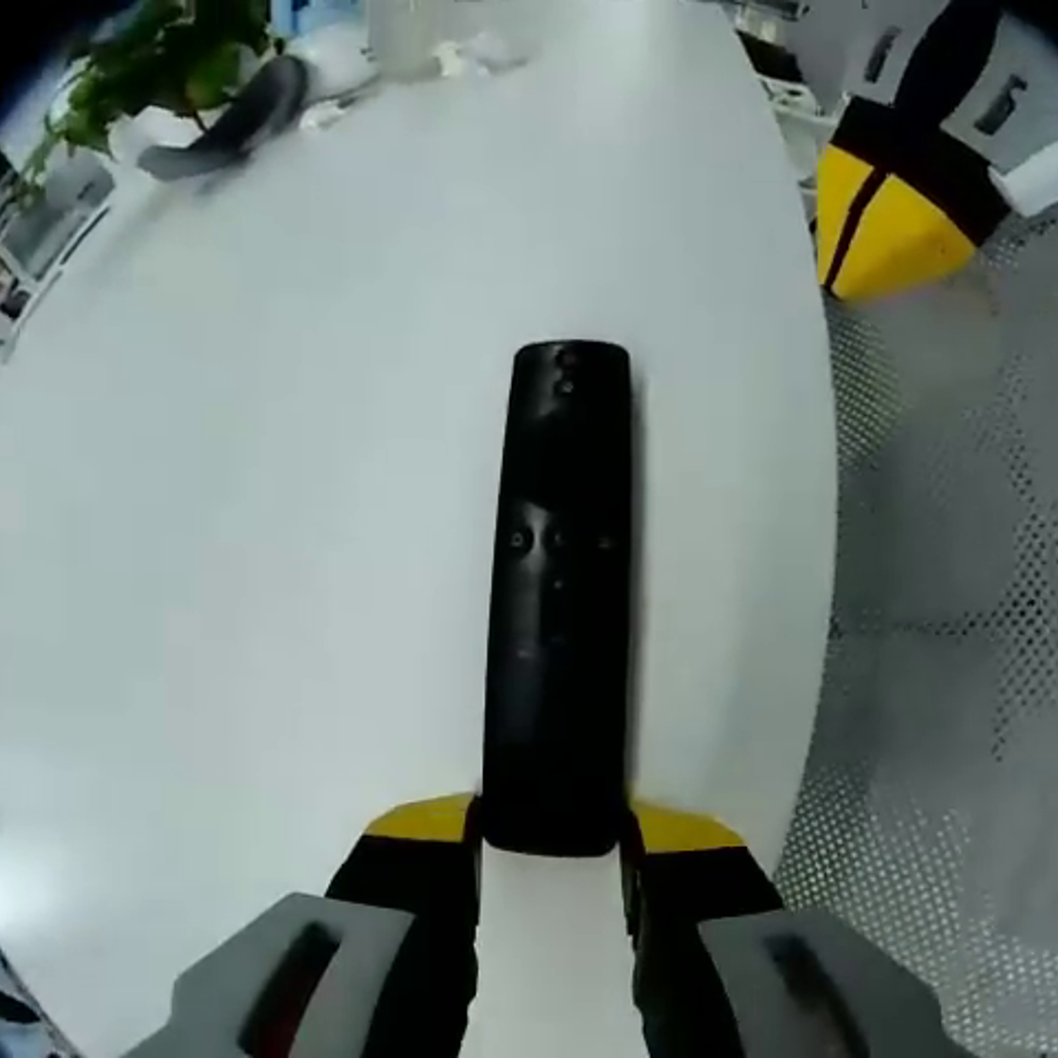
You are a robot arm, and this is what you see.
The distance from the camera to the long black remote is 10.8 centimeters.
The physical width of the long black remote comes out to 3.4 centimeters.
